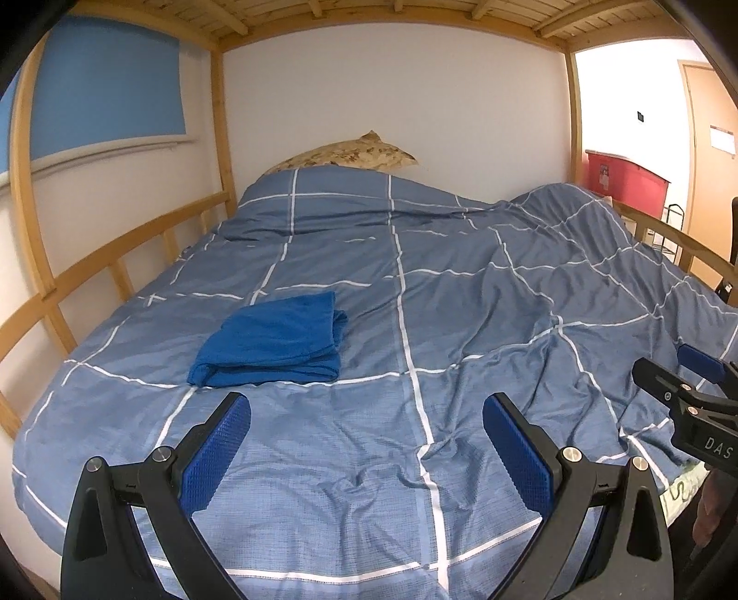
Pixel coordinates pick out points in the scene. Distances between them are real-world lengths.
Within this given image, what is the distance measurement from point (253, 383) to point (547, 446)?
1.300ft

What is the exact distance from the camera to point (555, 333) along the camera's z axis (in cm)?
43.3

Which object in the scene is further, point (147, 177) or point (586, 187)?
point (586, 187)

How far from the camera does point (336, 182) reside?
0.902 meters

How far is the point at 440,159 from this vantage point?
120.0 cm

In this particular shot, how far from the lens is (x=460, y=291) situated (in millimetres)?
593

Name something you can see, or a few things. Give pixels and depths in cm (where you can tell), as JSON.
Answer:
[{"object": "rail", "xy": [116, 273]}, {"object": "duvet", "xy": [461, 286], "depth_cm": 60.7}]

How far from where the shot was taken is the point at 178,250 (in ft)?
2.974

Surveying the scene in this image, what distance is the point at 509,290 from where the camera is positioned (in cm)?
58.4

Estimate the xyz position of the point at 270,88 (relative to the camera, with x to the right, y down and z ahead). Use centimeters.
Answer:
(-47.5, -112.2, 102.5)

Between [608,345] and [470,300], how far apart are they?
310 mm

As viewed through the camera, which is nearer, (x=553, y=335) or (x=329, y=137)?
(x=553, y=335)

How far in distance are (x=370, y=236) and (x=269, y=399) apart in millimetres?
627

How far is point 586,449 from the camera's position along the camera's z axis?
234 mm

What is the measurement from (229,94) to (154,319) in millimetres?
1277

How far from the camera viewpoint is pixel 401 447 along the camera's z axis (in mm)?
293

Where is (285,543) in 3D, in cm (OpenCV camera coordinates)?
(-6.8, 19.4, 17.5)

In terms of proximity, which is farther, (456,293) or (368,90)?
(368,90)
